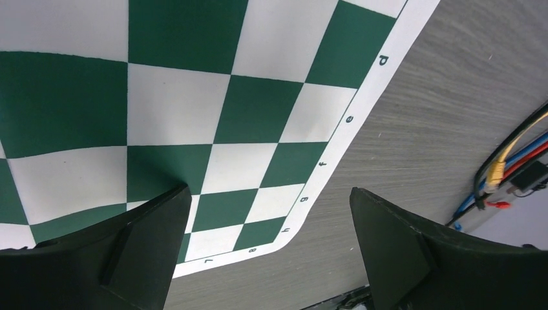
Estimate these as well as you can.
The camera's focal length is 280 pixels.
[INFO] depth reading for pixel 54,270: 57 mm
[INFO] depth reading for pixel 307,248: 288 mm
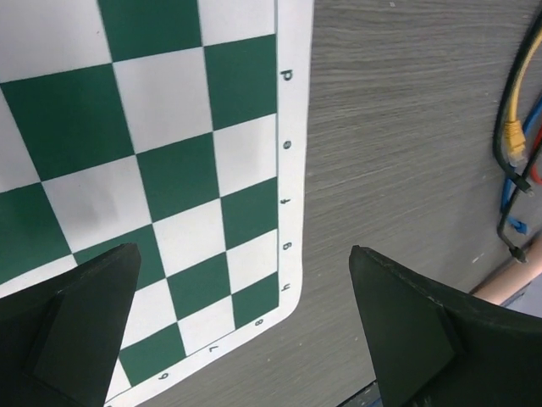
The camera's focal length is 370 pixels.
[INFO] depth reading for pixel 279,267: 250 mm
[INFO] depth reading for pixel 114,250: 126 mm
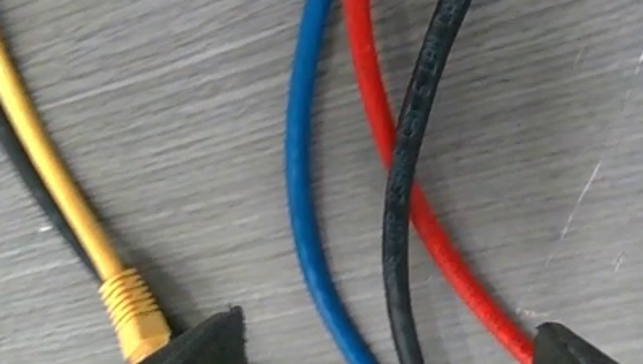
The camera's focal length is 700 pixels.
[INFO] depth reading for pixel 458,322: 184 mm
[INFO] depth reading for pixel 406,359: 173 mm
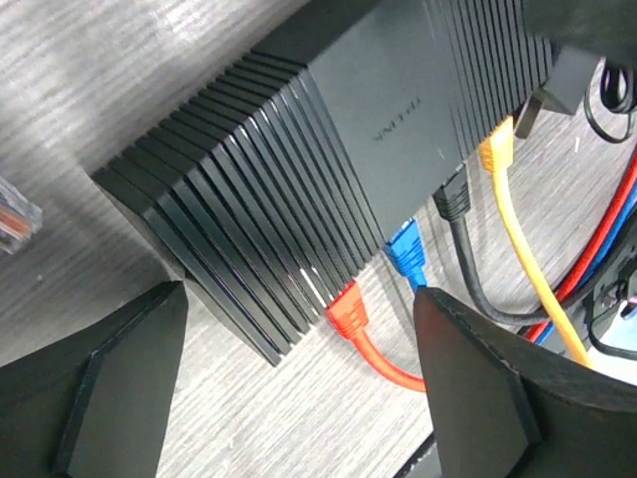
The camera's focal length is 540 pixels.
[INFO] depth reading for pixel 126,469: 100 mm
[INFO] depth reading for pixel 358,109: 135 mm
